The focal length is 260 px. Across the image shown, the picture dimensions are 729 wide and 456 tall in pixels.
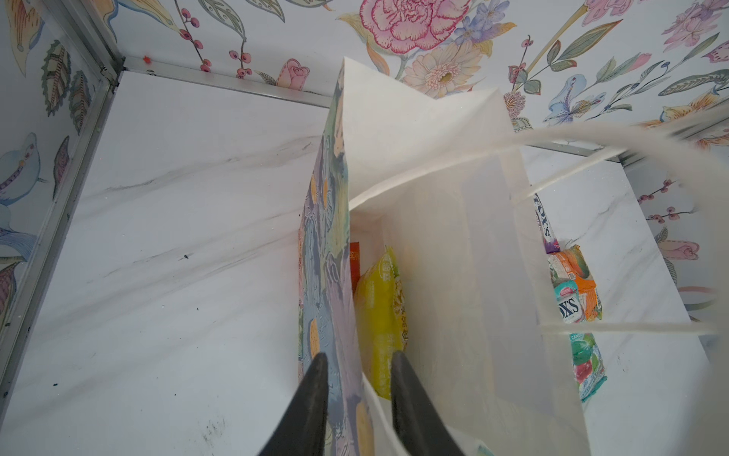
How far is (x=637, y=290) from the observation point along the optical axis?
54.3 centimetres

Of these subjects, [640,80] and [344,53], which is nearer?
[344,53]

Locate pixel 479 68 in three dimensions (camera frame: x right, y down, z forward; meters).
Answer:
(0.222, -0.266, 0.478)

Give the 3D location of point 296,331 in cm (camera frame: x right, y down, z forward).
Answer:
(-8.3, 13.2, 32.7)

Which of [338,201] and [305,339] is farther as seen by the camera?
[305,339]

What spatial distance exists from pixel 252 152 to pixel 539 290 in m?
0.39

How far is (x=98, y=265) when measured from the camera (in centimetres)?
29.2

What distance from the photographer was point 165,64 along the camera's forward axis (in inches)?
16.33

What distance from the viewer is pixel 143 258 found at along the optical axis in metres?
0.31

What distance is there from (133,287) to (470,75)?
606 mm

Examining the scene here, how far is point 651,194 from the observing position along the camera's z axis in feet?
2.27

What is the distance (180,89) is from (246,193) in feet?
0.62

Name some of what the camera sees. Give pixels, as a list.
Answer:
- yellow packet (381, 315)

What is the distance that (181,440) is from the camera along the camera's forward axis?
0.26 meters

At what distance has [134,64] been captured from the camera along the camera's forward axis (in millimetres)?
400

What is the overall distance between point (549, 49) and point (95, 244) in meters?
0.74

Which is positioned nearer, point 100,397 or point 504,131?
point 504,131

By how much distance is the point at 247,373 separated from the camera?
0.981ft
